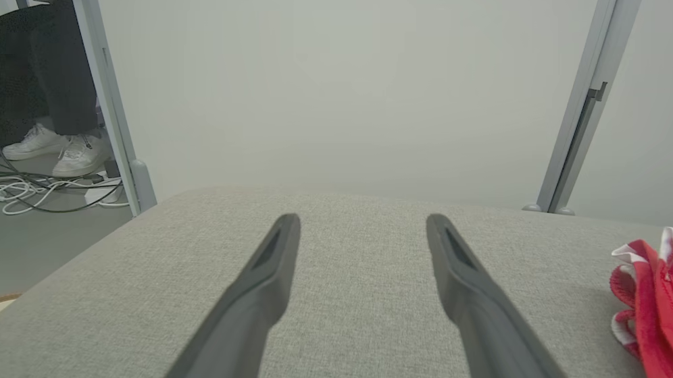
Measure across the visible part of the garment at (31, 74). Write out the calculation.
True size: about 40.9 cm
Edges: (15, 10), (42, 116)
Size in pixels = sqrt((42 - 15)^2 + (116 - 10)^2) = 109 px
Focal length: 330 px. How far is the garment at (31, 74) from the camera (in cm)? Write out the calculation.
Distance = focal length * true size / size in pixels = 330 * 40.9 / 109 = 123.8 cm
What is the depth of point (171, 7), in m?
0.66
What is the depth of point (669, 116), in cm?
60.5
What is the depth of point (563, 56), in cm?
58.9
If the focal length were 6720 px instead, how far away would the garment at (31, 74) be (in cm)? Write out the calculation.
Distance = focal length * true size / size in pixels = 6720 * 40.9 / 109 = 2521.5 cm
